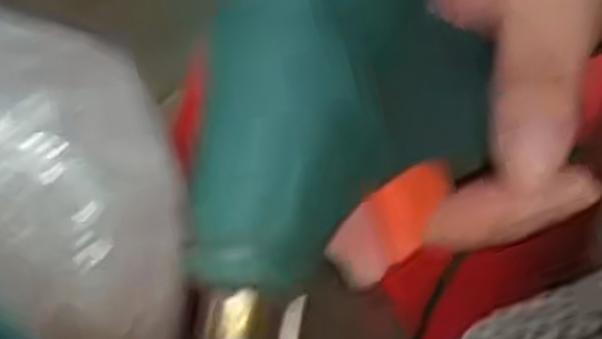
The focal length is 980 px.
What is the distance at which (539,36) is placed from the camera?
241mm

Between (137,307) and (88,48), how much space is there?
15.5cm

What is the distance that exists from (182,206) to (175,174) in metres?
0.02

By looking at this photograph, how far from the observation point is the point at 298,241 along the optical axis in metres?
0.19

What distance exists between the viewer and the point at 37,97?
1.886 ft

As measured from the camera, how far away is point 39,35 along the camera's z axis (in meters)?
0.57

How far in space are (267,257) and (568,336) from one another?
0.965ft

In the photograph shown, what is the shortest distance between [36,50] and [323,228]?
1.389 feet

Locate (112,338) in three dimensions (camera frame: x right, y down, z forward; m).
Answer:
(-0.100, 0.089, 0.514)

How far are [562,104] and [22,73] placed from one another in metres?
0.42

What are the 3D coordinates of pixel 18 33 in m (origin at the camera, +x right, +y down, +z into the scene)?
(-0.166, -0.080, 0.568)

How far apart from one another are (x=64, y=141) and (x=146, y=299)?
0.339 ft

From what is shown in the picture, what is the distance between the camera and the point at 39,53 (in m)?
0.58

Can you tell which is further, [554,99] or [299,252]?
[554,99]

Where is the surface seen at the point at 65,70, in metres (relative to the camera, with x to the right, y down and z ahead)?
(-0.142, -0.060, 0.585)

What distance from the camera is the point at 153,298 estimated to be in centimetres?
53.5

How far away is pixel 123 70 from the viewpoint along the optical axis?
0.58 m

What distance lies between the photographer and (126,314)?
52.7cm

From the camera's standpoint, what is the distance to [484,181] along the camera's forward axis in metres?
0.25
